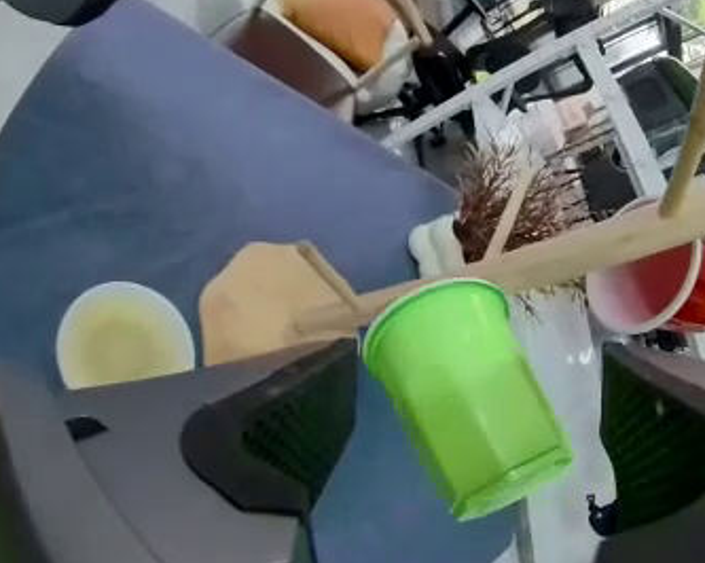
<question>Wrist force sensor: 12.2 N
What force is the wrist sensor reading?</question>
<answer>12.2 N</answer>
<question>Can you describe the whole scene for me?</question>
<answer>Two dark gripper jaws reach toward a wooden stand with pegs, with a bright green cup between them and a red cup off to the right. A pale round cup or bowl sits on the blue surface to the left. In the background there are a reddish-brown plant, a chair with an orange cushion and some office-like furniture.</answer>
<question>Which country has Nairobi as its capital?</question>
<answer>Kenya</answer>
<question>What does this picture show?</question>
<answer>It shows a robot gripper's view of a wooden rack with pegs, with a green cup and a red cup by it, over a blue surface.</answer>
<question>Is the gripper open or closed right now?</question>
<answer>The gripper is open, with a wide gap between its two jaws.</answer>
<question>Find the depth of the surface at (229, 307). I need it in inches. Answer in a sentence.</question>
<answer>It's about 11.2 in away.</answer>
